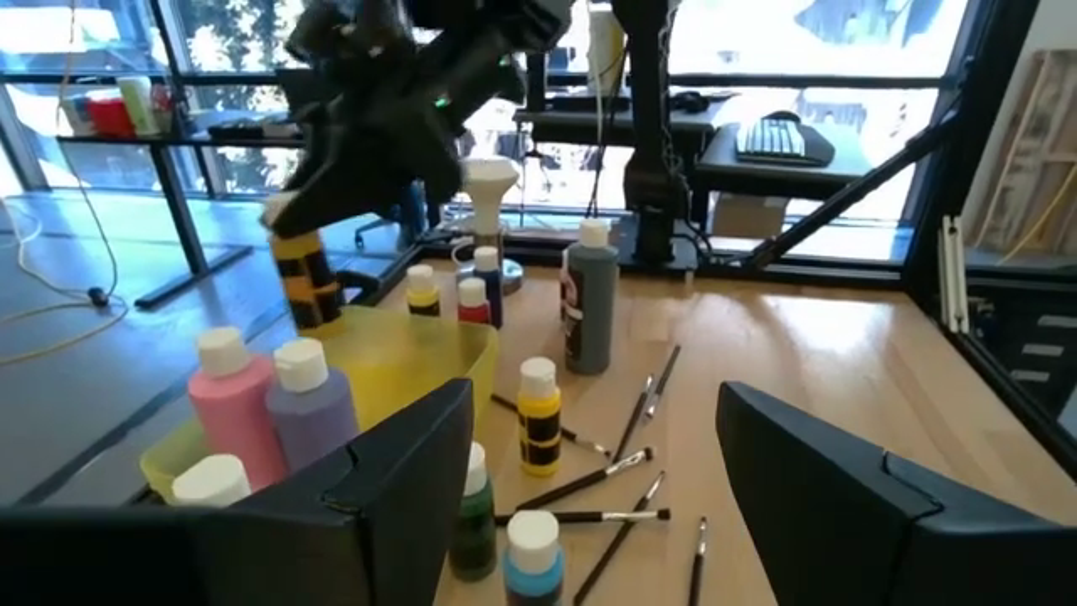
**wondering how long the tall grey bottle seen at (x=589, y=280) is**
about 0.165 m

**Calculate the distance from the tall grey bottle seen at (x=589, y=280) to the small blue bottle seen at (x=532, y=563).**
about 0.301 m

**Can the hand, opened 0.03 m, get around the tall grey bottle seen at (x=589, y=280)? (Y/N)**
N

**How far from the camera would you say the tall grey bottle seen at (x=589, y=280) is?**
about 0.531 m

